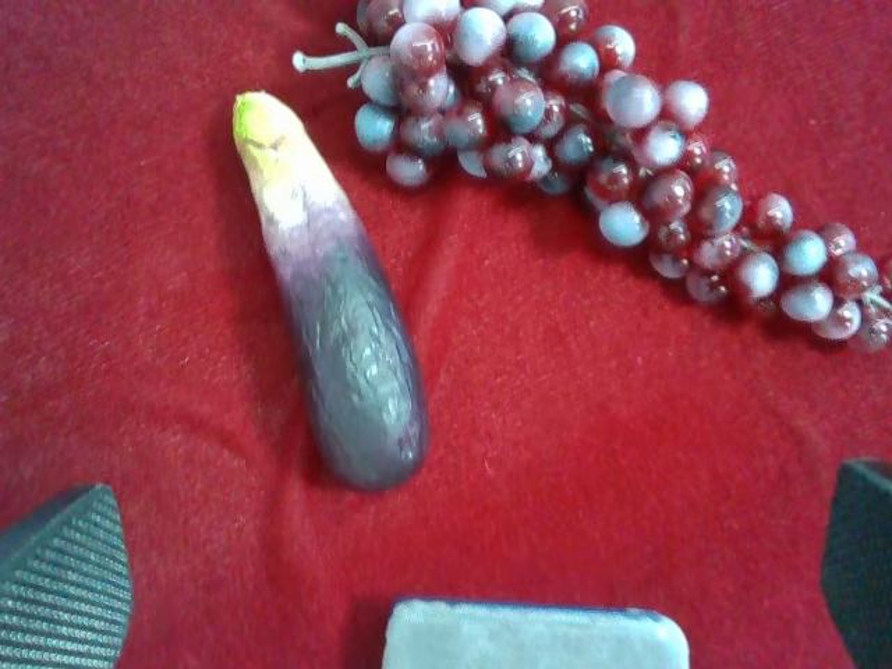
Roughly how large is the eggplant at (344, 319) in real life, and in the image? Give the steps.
Actual span: about 14.6 cm
Opposite edges: (287, 106), (389, 488)
Apparent span = sqrt((389 - 287)^2 + (488 - 106)^2) = 395 px
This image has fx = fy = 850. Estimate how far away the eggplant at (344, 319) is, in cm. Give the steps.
Depth = focal length * actual span / apparent span = 850 * 14.6 / 395 = 31.4 cm
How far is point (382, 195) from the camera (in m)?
0.34
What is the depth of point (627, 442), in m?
0.35
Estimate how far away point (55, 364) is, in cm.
31.4
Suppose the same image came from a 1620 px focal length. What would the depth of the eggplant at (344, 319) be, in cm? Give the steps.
Depth = focal length * actual span / apparent span = 1620 * 14.6 / 395 = 59.9 cm
